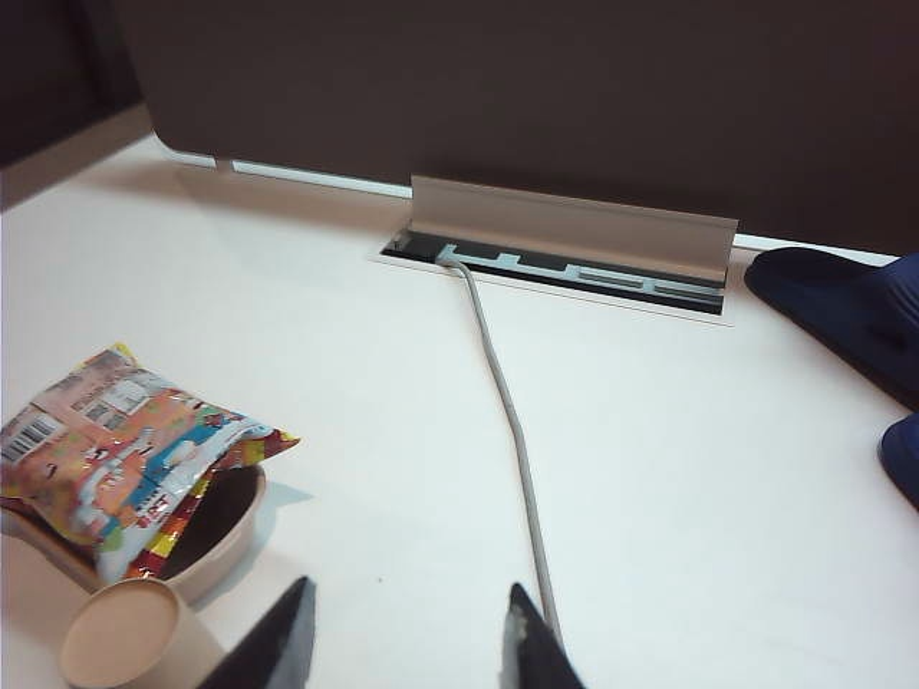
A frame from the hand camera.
Give the along-axis distance from the fingertip plane to the paper cup at (122,635). (in cm) Answer in a sentence.
Answer: Projected onto the approach axis, the distance from the fingertips to the paper cup at (122,635) comes to 11.7 cm.
Before approaching the paper cup at (122,635), how far must I move horizontally and vertically to be lined up in cm? Answer in a sentence.
Answer: Relative to where the gripper currently aims, the paper cup at (122,635) lies 14.8 cm to the left and 18.4 cm down.
